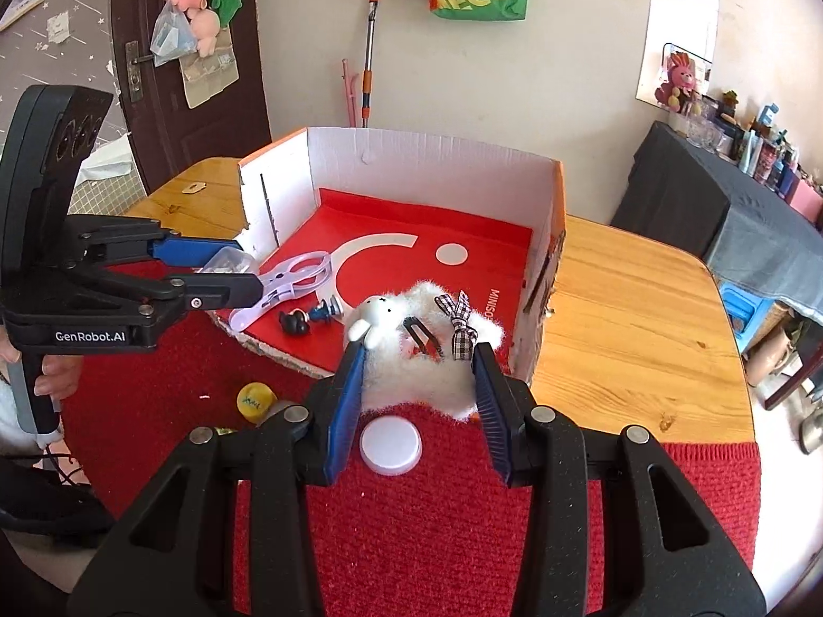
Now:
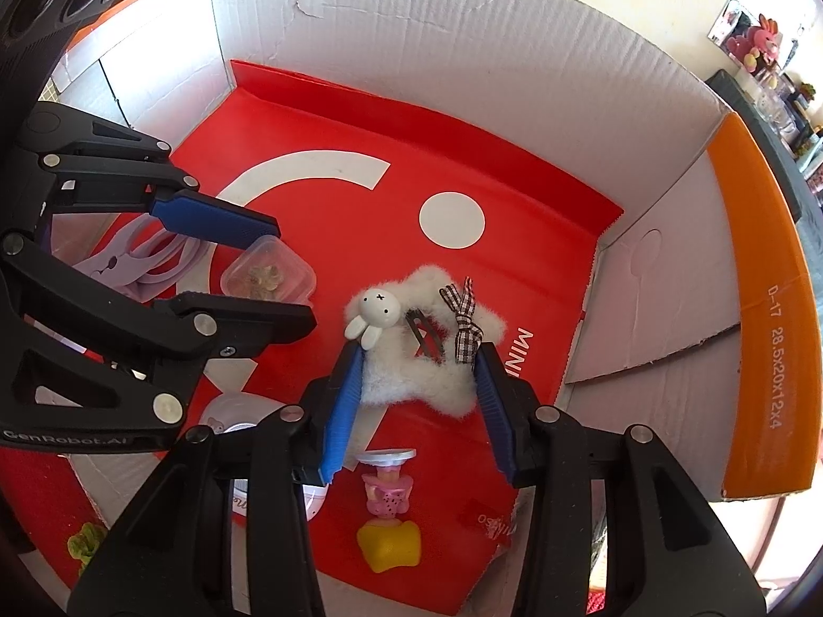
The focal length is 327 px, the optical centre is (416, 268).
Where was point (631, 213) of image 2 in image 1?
[537, 228]
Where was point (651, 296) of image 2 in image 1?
[543, 249]
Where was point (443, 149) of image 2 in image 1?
[441, 224]
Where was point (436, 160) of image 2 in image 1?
[439, 231]
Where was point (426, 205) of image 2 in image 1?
[438, 250]
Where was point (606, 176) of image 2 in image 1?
[518, 214]
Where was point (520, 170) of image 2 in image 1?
[479, 225]
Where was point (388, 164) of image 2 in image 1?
[417, 236]
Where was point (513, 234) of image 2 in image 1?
[482, 254]
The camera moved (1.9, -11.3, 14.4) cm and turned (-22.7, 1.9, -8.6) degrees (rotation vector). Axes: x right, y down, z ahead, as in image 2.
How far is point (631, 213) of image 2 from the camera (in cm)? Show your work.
Match in image 1: (537, 228)
Lens distortion: too large to triangulate
Estimated depth ≈ 13.6 cm
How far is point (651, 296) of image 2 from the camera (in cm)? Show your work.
Match in image 1: (543, 249)
Lens distortion: too large to triangulate
Estimated depth ≈ 10.2 cm
